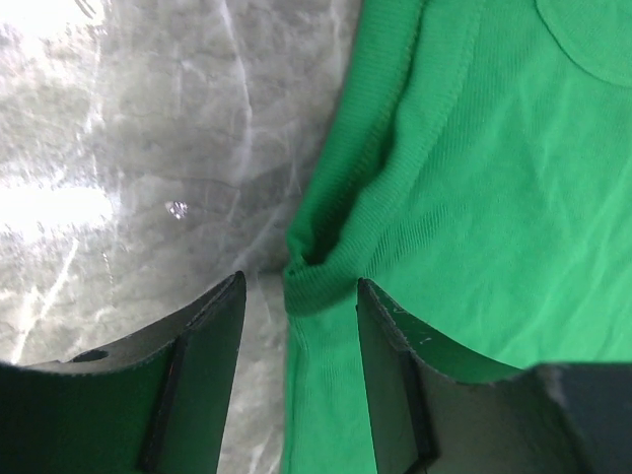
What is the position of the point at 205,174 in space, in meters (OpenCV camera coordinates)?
(-0.037, -0.021, 0.133)

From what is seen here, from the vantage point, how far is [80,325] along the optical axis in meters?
0.143

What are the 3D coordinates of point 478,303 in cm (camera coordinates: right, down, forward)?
(8.5, 3.5, 20.8)

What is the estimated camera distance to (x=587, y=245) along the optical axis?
8.50 inches

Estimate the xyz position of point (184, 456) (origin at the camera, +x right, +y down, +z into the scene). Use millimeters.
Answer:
(-29, 48, 86)

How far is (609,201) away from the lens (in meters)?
0.204

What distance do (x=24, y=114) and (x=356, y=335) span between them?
15.0 cm

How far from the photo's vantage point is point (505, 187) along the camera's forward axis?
17.8 centimetres

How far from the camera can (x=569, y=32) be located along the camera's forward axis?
0.496 feet

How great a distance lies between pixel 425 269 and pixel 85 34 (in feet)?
0.500

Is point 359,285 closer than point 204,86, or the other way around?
point 204,86

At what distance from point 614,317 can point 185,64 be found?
297 millimetres

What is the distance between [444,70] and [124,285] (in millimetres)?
138

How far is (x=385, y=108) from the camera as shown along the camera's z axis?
0.140m

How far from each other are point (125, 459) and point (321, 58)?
0.118 m

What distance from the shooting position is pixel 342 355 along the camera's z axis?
19.0 centimetres

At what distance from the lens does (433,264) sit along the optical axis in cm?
18.3

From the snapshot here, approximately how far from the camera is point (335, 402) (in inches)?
8.04

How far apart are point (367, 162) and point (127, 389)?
0.111m

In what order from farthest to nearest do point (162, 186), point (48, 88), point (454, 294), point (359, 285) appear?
point (454, 294), point (359, 285), point (162, 186), point (48, 88)

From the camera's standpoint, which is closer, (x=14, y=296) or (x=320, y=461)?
(x=14, y=296)

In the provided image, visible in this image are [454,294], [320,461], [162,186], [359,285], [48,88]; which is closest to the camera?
[48,88]

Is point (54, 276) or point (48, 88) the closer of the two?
point (48, 88)
